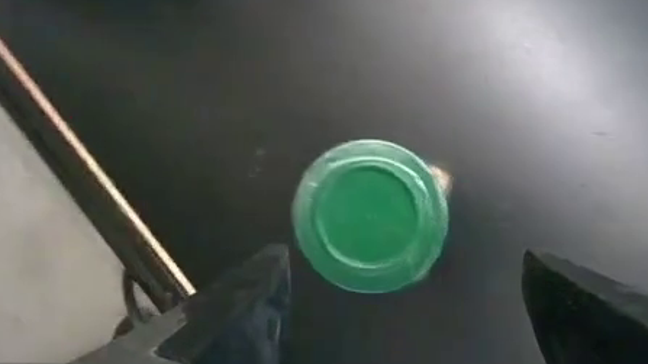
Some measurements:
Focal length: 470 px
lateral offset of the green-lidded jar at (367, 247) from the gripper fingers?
Left 0.4 in
